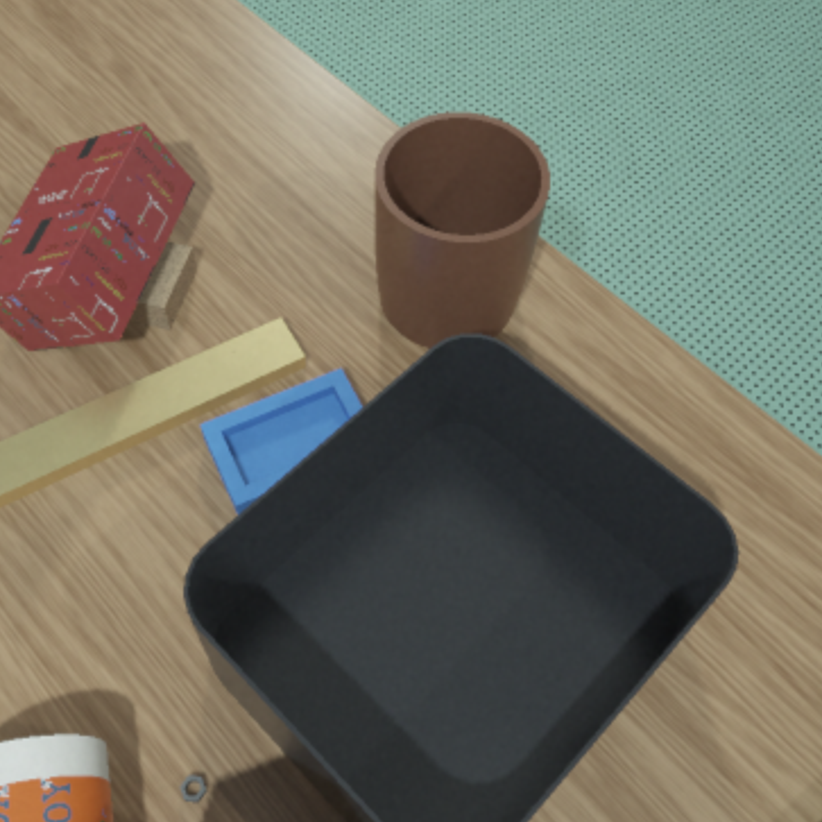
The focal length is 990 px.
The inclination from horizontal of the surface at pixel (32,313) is 90°.
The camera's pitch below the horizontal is 60°.
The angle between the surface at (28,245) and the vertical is 60°.
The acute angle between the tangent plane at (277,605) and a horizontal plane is 0°.
